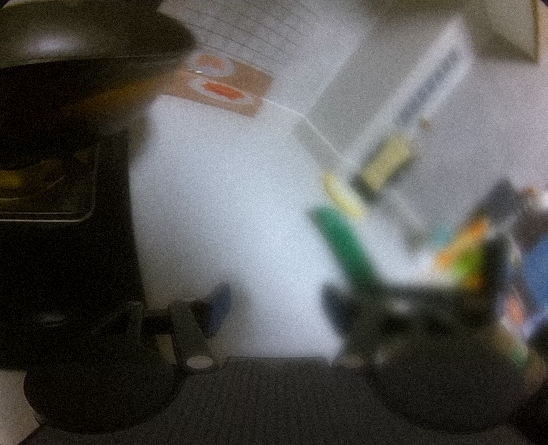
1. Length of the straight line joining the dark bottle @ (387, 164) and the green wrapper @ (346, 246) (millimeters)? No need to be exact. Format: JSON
{"result_mm": 313}
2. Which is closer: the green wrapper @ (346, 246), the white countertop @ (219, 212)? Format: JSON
{"result": "white countertop"}
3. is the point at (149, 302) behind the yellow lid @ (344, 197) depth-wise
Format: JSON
{"result": false}
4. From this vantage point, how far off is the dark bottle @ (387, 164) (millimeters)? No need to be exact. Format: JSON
{"result_mm": 582}
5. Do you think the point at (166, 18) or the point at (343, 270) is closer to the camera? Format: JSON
{"result": "point at (166, 18)"}
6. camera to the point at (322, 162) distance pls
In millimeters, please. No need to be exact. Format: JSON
{"result_mm": 636}
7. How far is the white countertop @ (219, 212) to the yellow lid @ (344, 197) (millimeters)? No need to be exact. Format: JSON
{"result_mm": 319}
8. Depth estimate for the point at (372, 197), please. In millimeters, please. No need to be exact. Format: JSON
{"result_mm": 624}
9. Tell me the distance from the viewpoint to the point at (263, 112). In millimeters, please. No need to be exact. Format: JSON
{"result_mm": 624}
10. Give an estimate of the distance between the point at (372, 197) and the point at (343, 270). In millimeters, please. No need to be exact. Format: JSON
{"result_mm": 309}
